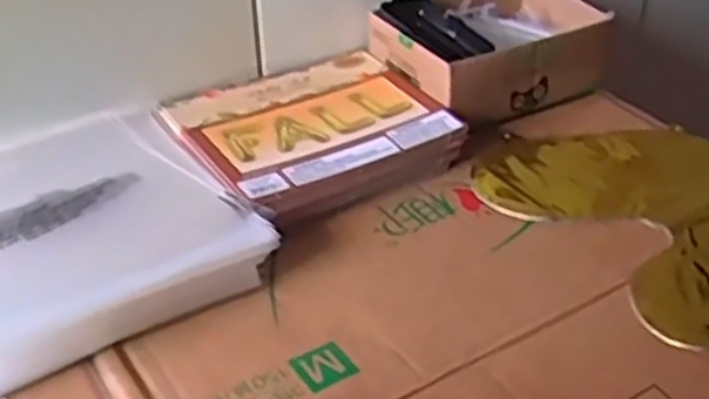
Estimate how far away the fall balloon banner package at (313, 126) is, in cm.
73.9
